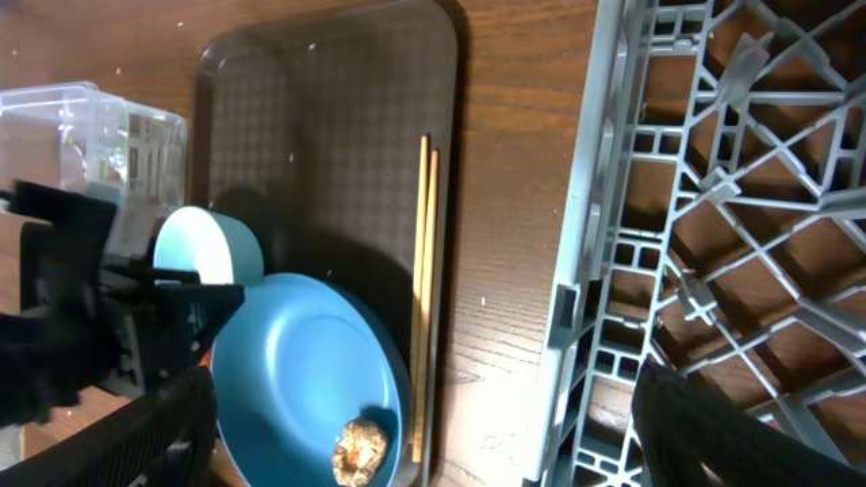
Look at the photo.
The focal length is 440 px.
Prompt: To aim at the grey rack at pixel column 612, row 148, where should the TCP go, across and up or down? Reply in plain English.
Response: The end effector points straight at the grey rack at pixel column 612, row 148 after shifting 9.1 centimetres right and 2.2 centimetres up.

Prompt: How far into the scene is the grey rack at pixel column 612, row 148, counting from the camera? Reply in plain English.
Response: The grey rack at pixel column 612, row 148 has a depth from the camera of 22.0 centimetres.

Prompt: Where does the light-blue cup at pixel column 206, row 242 sit laterally compared with the fingertips? Reply in plain English.
Response: The arm's lateral step to align the jaws with the light-blue cup at pixel column 206, row 242 is 22.6 centimetres left.

Prompt: Along the gripper's pointing direction, would the light-blue cup at pixel column 206, row 242 lie beyond a 51 centimetres advance? Write 1 for yes and 0 for no.
Response: 0

